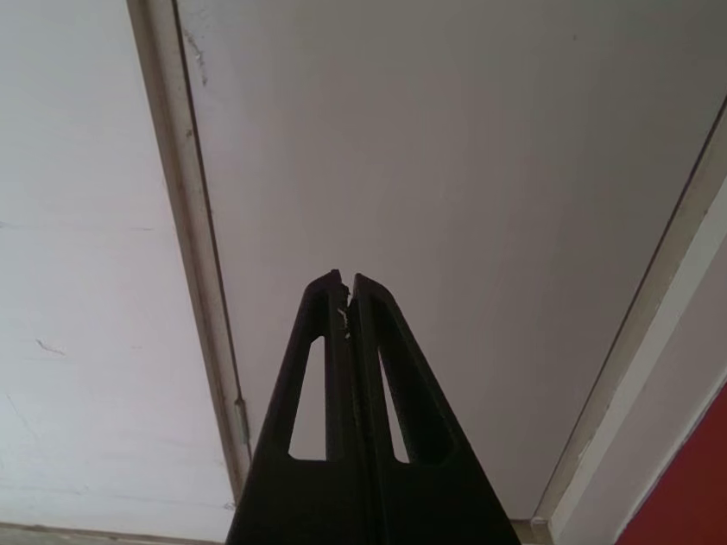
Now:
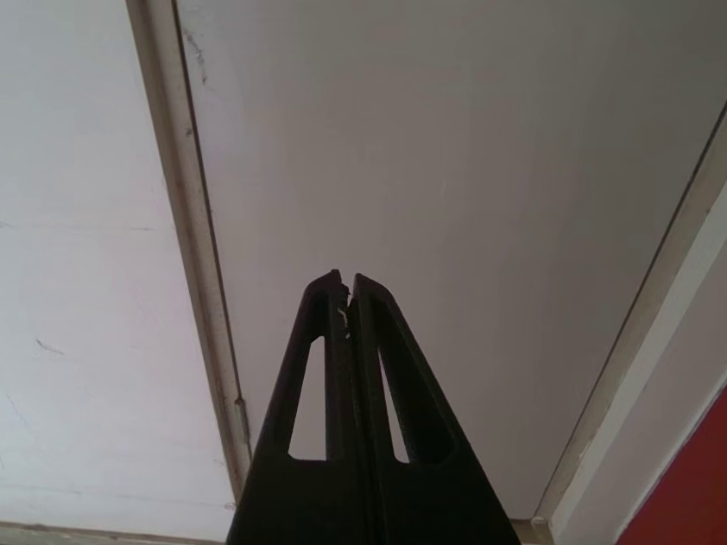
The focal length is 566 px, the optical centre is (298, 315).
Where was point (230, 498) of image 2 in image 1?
[229, 499]
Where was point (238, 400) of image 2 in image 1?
[238, 400]
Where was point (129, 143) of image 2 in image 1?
[129, 144]
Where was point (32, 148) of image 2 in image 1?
[33, 149]
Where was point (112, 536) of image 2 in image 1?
[112, 537]
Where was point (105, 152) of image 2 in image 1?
[106, 153]
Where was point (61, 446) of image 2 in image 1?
[61, 447]
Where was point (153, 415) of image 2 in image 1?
[153, 415]
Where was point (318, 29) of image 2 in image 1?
[318, 31]
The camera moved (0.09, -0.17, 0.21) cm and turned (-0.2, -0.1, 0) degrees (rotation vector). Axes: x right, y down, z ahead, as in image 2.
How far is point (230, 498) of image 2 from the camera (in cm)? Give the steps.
Match in image 1: (229, 499)
Lens distortion: small
With the camera's turn undone = (229, 499) rotated by (0.2, 0.1, 0) degrees = (230, 497)
Parallax in y = 497 - 498 = -1 px, too small to triangulate
Estimated depth ≈ 99.7 cm
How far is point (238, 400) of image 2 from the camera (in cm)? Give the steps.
Match in image 1: (238, 400)
Lens distortion: small
With the camera's turn undone = (238, 400) rotated by (0.2, 0.1, 0) degrees = (239, 398)
Parallax in y = 398 - 400 = -2 px, too small to triangulate
Estimated depth ≈ 86.6 cm
